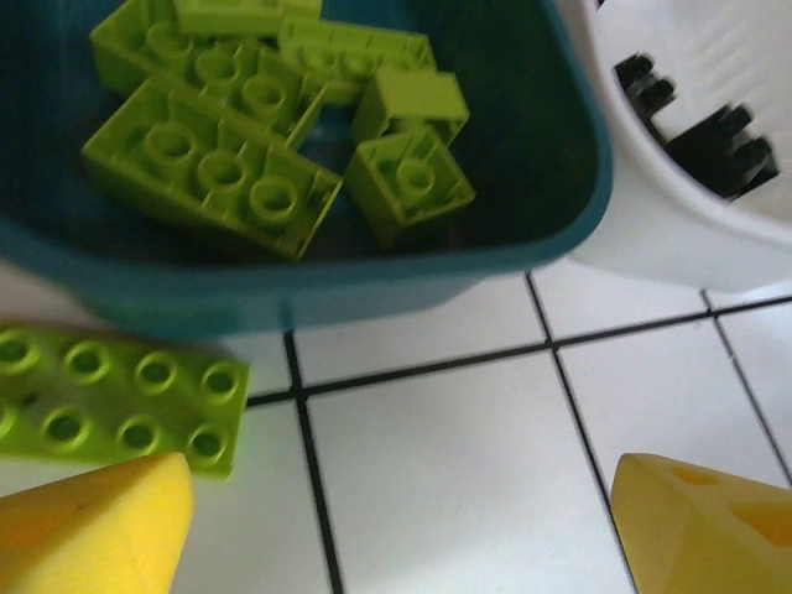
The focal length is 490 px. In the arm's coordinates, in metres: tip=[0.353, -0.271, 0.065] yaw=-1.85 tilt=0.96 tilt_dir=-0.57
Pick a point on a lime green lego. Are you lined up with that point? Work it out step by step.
Lime green lego: at (100, 399)
Where the gripper would land if lowered vertically: (326, 494)
Error right in the picture ≈ -0.062 m
Error up in the picture ≈ 0.020 m
Picture right, in the arm's axes = (cos(yaw), sin(yaw)) = (cos(-1.85), sin(-1.85)) = (-0.276, -0.961)
Picture up, in the arm's axes = (-sin(yaw), cos(yaw)) = (0.961, -0.276)
Move = error right * picture right + error up * picture up = -0.062 * (-0.276, -0.961) + 0.020 * (0.961, -0.276) = (0.036, 0.054) m
Goal = tip + move = (0.353, -0.271) + (0.036, 0.054) = (0.389, -0.217) m
Distance to move = sqrt(0.036^2 + 0.054^2) = 0.065 m
Lined up (within 0.02 m)? 0.065 >= 0.02, so no
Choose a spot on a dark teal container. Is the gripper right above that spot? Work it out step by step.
Dark teal container: at (532, 151)
Where the gripper would land if lowered vertically: (326, 494)
Error right in the picture ≈ 0.050 m
Error up in the picture ≈ 0.104 m
Picture right, in the arm's axes = (cos(yaw), sin(yaw)) = (cos(-1.85), sin(-1.85)) = (-0.276, -0.961)
Picture up, in the arm's axes = (-sin(yaw), cos(yaw)) = (0.961, -0.276)
Move = error right * picture right + error up * picture up = 0.050 * (-0.276, -0.961) + 0.104 * (0.961, -0.276) = (0.086, -0.077) m
Goal = tip + move = (0.353, -0.271) + (0.086, -0.077) = (0.439, -0.348) m
Distance to move = sqrt(0.086^2 + (-0.077)^2) = 0.115 m
Lined up (within 0.02 m)? 0.115 >= 0.02, so no
